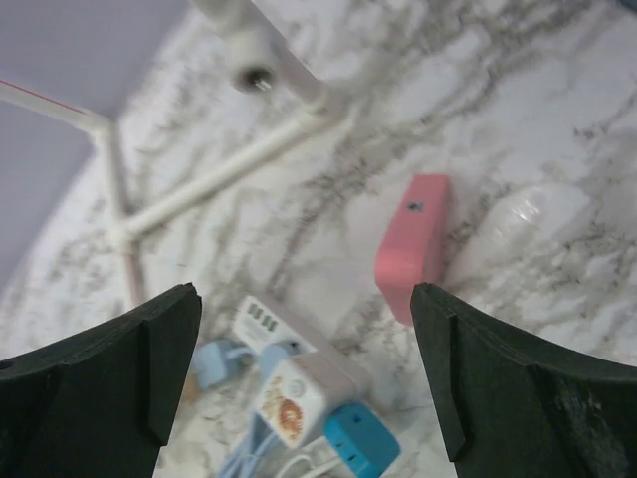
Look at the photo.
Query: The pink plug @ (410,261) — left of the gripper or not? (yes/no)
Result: no
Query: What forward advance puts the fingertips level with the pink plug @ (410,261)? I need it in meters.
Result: 0.065
